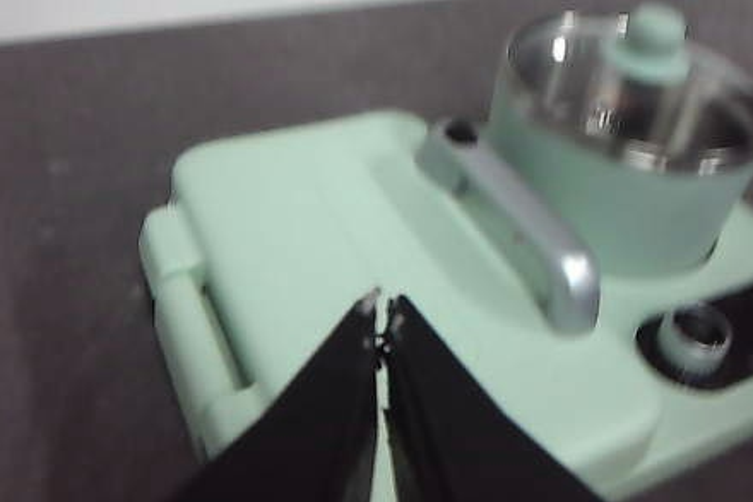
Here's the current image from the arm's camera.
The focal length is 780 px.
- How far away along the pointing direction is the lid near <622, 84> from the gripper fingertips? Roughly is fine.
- 13 inches
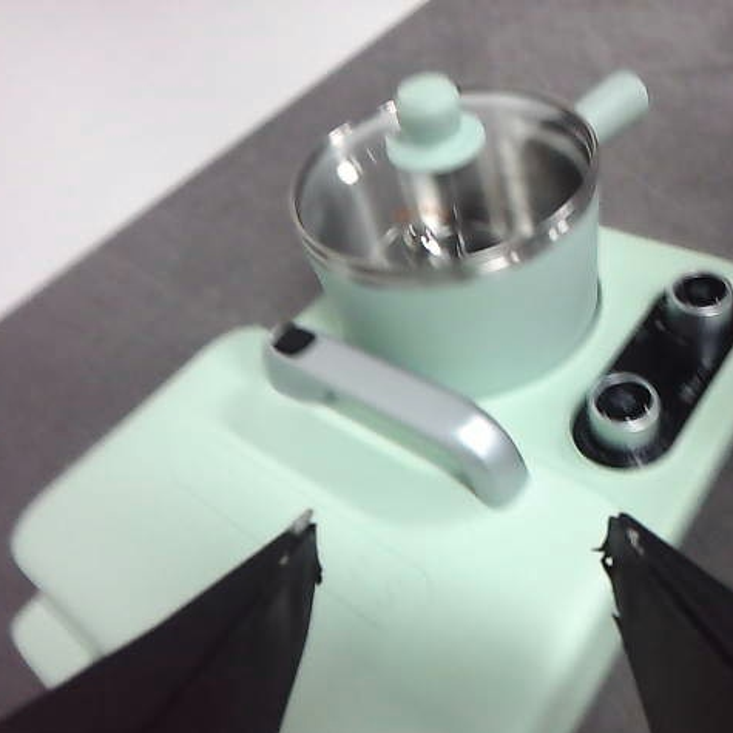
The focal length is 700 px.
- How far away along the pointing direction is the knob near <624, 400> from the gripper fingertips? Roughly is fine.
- 8 inches
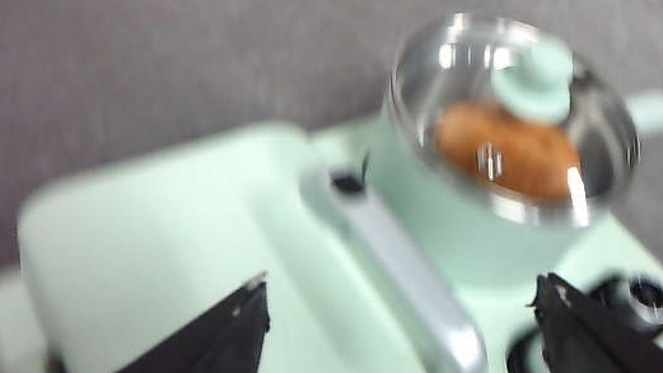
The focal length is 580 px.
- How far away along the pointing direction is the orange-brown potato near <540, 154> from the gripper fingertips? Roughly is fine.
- 8 inches
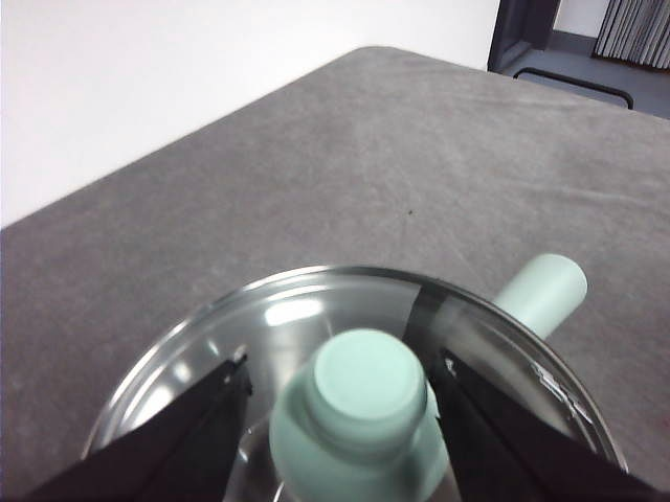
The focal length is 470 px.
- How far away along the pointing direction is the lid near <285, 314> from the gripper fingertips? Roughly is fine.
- 3 inches
